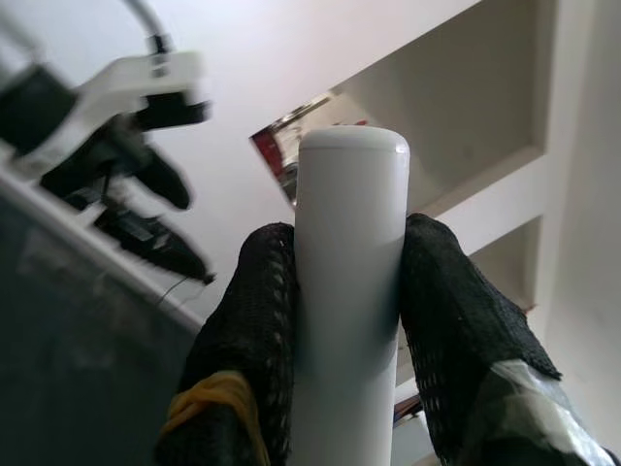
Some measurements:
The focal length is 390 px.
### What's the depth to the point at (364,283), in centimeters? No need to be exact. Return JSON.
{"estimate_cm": 8}

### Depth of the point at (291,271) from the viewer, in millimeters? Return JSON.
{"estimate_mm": 81}

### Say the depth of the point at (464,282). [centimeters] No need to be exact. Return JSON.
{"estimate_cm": 7}

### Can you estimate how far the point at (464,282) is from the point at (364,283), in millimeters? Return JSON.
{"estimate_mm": 20}

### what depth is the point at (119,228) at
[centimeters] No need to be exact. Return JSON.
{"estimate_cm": 26}

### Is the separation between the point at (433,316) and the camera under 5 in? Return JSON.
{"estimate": true}

